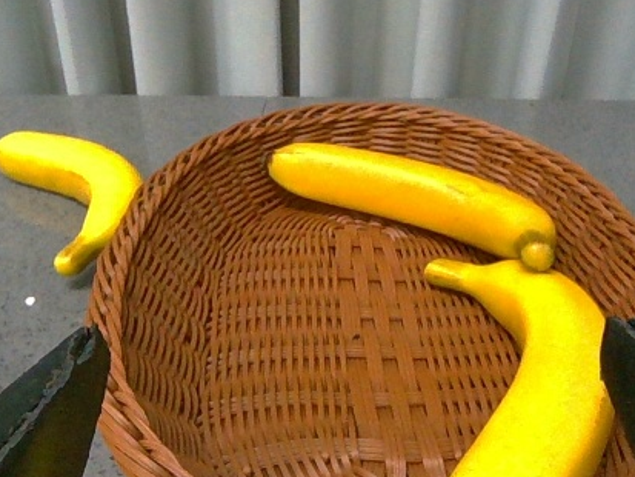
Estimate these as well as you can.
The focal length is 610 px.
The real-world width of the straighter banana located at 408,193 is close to 4.0cm.
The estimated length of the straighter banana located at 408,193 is 17.8cm.
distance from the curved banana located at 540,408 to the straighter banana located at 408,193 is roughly 17.1cm
